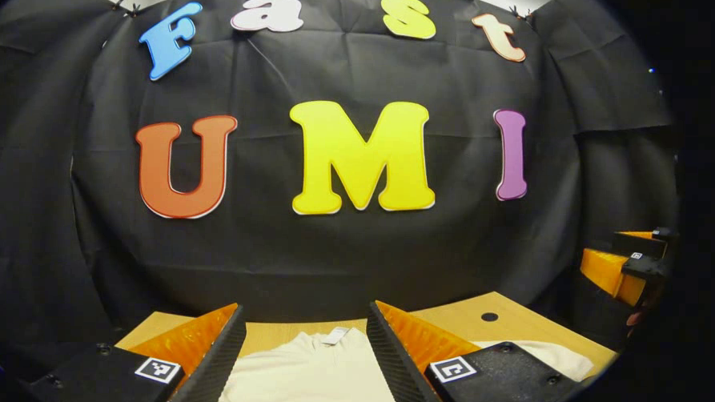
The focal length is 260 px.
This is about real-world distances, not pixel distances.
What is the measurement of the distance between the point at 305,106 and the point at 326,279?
1.594 ft

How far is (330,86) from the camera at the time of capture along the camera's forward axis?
588 mm

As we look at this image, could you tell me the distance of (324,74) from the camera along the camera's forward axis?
0.59 meters

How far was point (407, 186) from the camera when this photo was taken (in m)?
0.62

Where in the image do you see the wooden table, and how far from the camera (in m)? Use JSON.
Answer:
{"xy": [466, 319], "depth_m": 0.589}

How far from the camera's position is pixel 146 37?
46.0 centimetres

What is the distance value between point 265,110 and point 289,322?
24.97 inches

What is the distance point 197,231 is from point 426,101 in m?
0.72

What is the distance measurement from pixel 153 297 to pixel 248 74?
0.81 m

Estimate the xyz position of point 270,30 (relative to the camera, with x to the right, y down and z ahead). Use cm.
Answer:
(-22.8, -58.0, 56.7)

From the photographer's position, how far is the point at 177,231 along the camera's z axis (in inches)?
21.22

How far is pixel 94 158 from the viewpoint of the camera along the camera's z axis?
0.43m

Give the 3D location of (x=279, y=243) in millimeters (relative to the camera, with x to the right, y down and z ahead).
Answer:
(-185, 117, 582)

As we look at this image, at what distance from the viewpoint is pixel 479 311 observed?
2.015 ft

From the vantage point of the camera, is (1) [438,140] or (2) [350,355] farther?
(1) [438,140]

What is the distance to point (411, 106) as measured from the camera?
61.7cm

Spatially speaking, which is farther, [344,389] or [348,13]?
[348,13]
